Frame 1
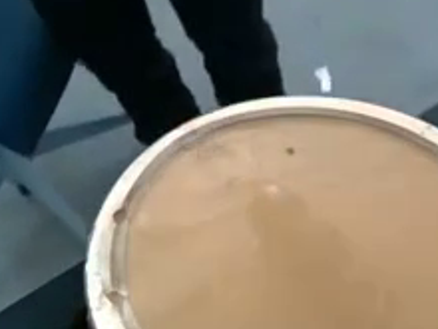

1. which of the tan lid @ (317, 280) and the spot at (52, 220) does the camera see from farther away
spot at (52, 220)
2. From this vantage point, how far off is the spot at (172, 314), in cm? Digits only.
7.6
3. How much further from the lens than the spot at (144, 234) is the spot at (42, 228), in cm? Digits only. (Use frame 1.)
136.9
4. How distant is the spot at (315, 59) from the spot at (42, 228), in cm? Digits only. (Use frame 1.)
78.5
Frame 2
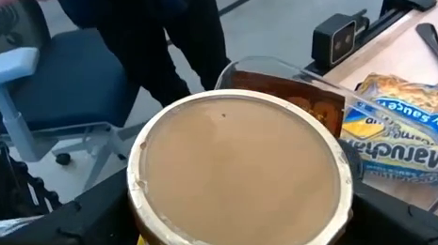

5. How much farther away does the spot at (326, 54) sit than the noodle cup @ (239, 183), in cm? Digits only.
29.1
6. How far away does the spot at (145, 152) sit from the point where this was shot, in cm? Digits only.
8.4
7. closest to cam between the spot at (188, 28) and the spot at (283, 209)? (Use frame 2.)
spot at (283, 209)
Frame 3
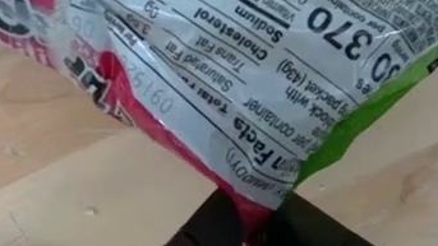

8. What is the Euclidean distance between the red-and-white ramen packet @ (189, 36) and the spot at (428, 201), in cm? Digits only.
9.4
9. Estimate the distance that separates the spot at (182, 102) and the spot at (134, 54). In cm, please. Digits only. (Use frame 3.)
1.3
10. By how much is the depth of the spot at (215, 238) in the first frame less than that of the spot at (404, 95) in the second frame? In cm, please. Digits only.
20.1
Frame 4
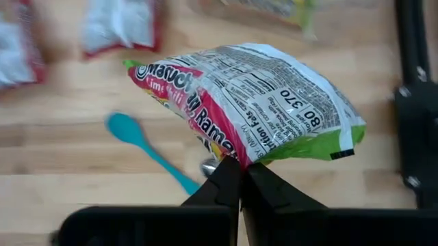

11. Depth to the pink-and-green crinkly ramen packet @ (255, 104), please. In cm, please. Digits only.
10.0
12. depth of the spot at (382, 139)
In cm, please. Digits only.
28.6
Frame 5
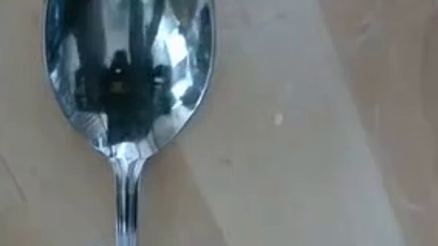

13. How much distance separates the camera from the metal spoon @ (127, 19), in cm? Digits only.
10.7
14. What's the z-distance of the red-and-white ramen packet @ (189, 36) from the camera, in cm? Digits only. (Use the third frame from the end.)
7.7
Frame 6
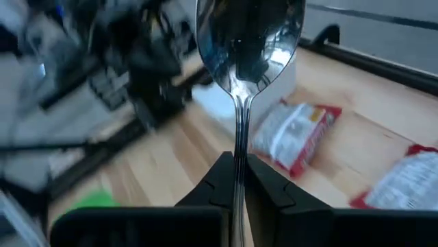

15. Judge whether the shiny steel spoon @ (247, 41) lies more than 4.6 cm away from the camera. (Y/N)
Y
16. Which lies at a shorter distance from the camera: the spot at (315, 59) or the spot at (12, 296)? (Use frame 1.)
spot at (12, 296)
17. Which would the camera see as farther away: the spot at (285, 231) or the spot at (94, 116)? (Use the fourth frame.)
spot at (94, 116)
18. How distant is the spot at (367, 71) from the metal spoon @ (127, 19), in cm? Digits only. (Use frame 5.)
6.2
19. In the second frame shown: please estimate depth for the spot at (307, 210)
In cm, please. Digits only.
7.4
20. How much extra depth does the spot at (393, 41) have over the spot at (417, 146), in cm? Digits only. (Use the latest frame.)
132.0
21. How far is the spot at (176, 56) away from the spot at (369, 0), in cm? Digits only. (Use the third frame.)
3.7
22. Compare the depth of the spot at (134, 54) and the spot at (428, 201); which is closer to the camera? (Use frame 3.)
spot at (134, 54)
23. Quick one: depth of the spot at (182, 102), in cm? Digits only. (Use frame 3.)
8.0
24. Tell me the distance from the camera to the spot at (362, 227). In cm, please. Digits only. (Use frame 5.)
14.5
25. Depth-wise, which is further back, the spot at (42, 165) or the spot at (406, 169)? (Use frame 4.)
spot at (42, 165)
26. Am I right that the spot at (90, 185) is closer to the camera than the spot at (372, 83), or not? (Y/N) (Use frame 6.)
N
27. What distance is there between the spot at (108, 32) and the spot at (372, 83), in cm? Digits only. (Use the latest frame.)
46.2
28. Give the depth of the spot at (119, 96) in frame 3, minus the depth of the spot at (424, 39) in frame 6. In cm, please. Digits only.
-144.8
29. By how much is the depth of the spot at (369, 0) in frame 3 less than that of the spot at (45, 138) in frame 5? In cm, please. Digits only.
5.2
